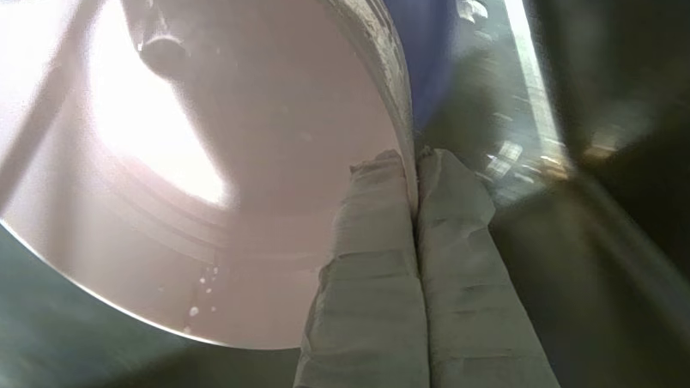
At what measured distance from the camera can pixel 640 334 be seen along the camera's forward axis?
10.85 inches

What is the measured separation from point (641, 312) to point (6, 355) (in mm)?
401

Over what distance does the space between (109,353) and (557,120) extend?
0.335 metres

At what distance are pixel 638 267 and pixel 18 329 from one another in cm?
38.6

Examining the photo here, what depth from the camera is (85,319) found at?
14.50 inches

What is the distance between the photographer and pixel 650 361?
26.7 cm

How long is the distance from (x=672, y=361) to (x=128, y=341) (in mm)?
332

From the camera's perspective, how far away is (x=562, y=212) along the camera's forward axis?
0.331 metres

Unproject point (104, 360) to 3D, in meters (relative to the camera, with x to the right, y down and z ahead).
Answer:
(-0.171, 0.117, 0.388)

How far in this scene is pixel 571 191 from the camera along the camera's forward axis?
0.332 metres

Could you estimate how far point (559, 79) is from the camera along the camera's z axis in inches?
12.23

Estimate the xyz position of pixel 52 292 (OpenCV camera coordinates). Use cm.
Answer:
(-18.9, 6.3, 35.4)

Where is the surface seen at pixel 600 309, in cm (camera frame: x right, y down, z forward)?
(13.8, 6.3, 29.6)

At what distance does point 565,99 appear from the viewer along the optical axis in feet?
1.038

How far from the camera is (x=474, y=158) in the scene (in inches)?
13.19

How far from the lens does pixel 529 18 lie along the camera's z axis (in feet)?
0.968
